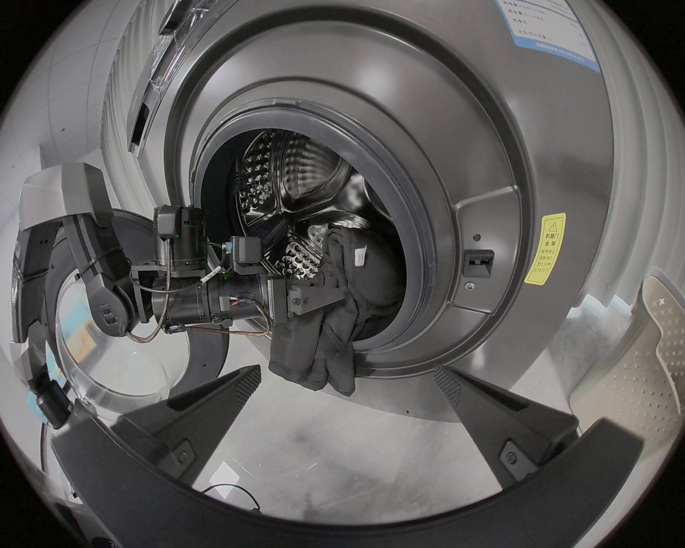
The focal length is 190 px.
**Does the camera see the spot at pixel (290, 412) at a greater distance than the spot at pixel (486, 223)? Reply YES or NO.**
YES.

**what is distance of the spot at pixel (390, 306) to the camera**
264 millimetres.

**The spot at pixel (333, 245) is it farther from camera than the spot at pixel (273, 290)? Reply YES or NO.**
YES.

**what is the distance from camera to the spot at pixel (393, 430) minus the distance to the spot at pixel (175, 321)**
231 millimetres.

